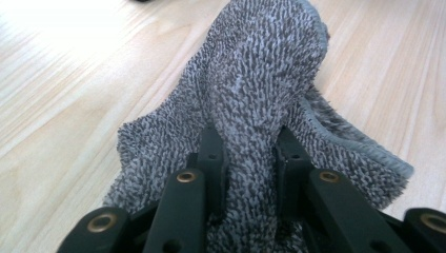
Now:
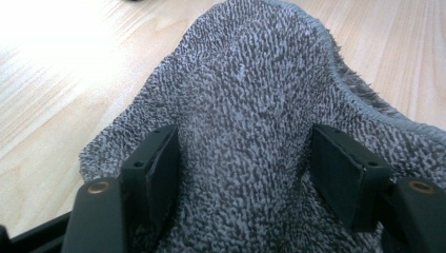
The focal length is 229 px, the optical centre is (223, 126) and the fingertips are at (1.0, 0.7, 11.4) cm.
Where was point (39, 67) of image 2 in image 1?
[40, 66]
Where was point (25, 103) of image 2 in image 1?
[25, 103]
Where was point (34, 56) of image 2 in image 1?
[35, 53]
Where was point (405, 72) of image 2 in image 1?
[405, 97]
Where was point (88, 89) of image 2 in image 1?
[87, 92]
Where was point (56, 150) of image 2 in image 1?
[53, 154]
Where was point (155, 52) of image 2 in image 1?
[156, 58]
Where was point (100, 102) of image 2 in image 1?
[98, 108]
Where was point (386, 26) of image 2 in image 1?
[392, 46]
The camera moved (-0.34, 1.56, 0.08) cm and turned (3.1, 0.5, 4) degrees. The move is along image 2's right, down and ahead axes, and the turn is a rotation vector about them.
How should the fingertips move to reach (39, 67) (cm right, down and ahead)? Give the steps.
Same point in image 1: (40, 66)
Lens distortion: small
With the camera's turn undone = (40, 66) rotated by (-3.1, -0.5, -4) degrees = (35, 92)
Parallax in y = 92 - 67 = 25 px
Pixels from centre = 92 - 126 = -34 px
Depth = (focal length * move down - pixels from centre * move ahead) / parallax = (229 * 1.56 - (-34) * 0.08) / 25 = (357.24 - (-2.72)) / 25 = 359.96 / 25 = 14.4 cm
Right of the camera = (x - centre x) * depth / focal length = (39 - 223) * 14.4 / 229 = -11.6 cm
Down from the camera = (y - centre y) * depth / focal length = (67 - 126) * 14.4 / 229 = -3.7 cm
From the fingertips = (right, down, depth) - fingertips = (-11.6, -3.7, 14.4) - (1.0, 0.7, 11.4) = (-12.6, -4.4, 3.0) cm
Between the fingers? no
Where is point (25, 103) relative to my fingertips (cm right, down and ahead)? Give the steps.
Same point in image 1: (25, 103)
Lens distortion: small
With the camera's turn undone = (25, 103) rotated by (-3.1, -0.5, -4) degrees = (21, 129)
Parallax in y = 129 - 103 = 26 px
Pixels from centre = 129 - 126 = 3 px
Depth = (focal length * move down - pixels from centre * move ahead) / parallax = (229 * 1.56 - 3 * 0.08) / 26 = (357.24 - 0.24) / 26 = 357 / 26 = 13.7 cm
Right of the camera = (x - centre x) * depth / focal length = (25 - 223) * 13.7 / 229 = -11.8 cm
Down from the camera = (y - centre y) * depth / focal length = (103 - 126) * 13.7 / 229 = -1.4 cm
From the fingertips = (right, down, depth) - fingertips = (-11.8, -1.4, 13.7) - (1.0, 0.7, 11.4) = (-12.8, -2.1, 2.3) cm
Between the fingers? no
